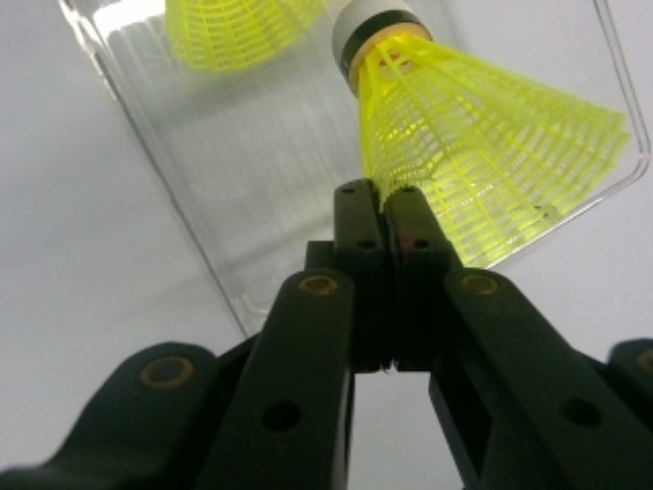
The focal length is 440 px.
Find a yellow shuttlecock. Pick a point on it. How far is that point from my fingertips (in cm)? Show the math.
Where the fingertips would meet: at (370, 226), depth ≈ 10.8 cm
Yellow shuttlecock: at (229, 35), depth ≈ 17.8 cm
Ahead = object depth - fingertip depth = 17.8 - 10.8 = 7.0 cm
Right of the fingertips ≈ -5.4 cm
Down from the fingertips ≈ -8.0 cm
Straight-line distance = √(ahead² + right² + down²) = √(7.0² + (-5.4)² + (-8.0)²) = 11.9 cm
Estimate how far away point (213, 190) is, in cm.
18.8
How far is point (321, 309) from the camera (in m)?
0.07
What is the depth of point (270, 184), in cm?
19.5
